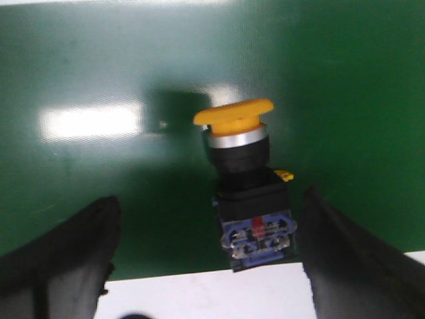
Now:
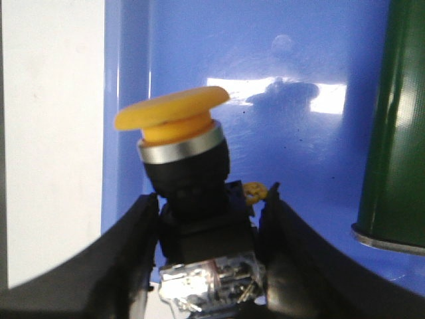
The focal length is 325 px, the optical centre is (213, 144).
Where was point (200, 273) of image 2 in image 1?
moved
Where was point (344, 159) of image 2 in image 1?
out of view
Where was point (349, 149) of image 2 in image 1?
out of view
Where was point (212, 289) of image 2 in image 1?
moved
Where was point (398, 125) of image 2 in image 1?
out of view
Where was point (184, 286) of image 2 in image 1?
moved
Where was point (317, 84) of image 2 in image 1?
out of view
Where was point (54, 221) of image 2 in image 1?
out of view
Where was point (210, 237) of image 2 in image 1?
moved
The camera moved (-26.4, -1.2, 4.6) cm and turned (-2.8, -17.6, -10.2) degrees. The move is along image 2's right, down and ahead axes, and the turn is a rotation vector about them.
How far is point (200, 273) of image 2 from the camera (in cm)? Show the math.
Same point in image 1: it moved, so can't triangulate
Estimated depth ~ 11.0 cm
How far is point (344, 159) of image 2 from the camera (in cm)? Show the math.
Same point in image 1: out of view, so can't triangulate
Estimated depth ~ 24.6 cm
